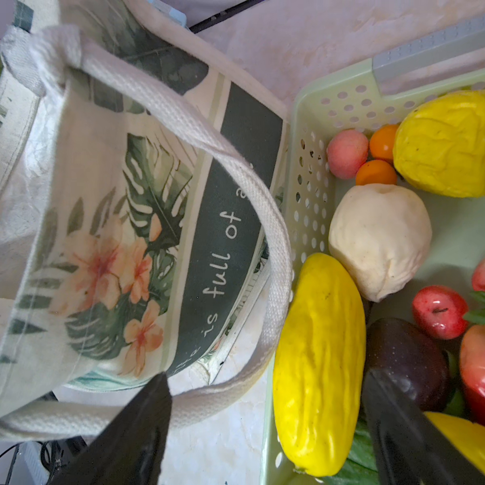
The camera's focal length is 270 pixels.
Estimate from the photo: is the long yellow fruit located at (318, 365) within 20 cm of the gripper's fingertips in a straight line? Yes.
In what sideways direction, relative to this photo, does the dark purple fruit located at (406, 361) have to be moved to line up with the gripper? Left.
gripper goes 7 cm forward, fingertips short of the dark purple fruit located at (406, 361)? No.
